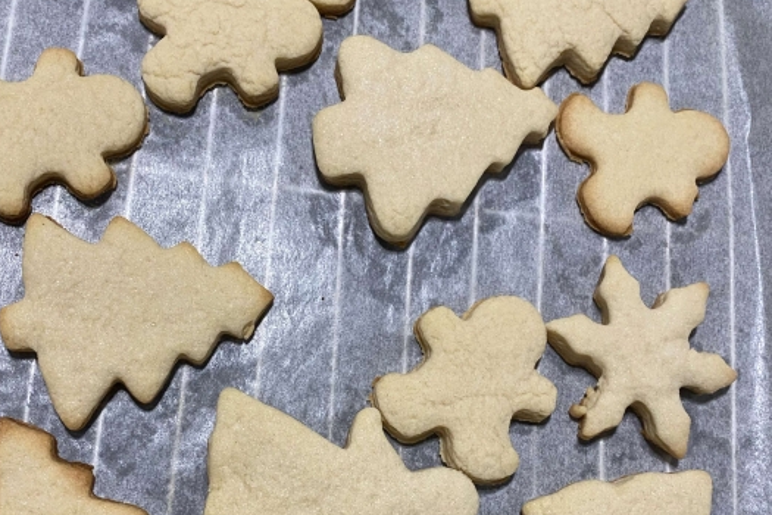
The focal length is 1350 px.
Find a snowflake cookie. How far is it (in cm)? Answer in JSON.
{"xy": [640, 358], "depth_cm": 45.9}
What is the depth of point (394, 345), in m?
0.459
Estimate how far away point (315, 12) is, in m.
0.467
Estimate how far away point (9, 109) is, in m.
0.448
